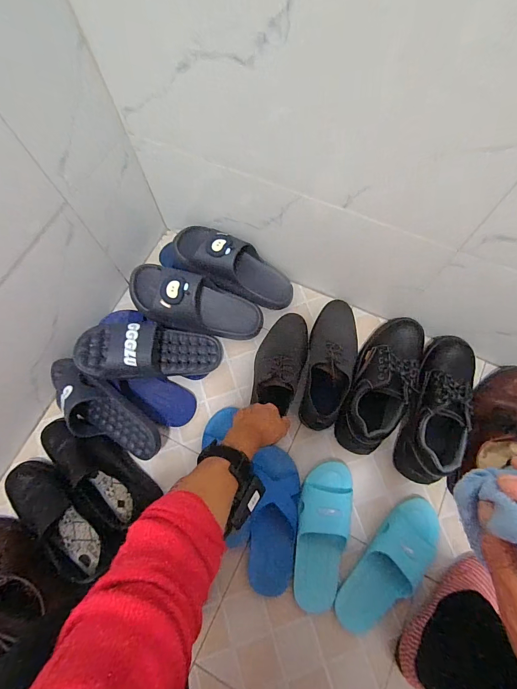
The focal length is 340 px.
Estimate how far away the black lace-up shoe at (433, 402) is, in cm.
64.7
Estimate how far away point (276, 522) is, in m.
0.612
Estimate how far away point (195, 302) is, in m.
0.674
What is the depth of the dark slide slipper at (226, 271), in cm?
72.7
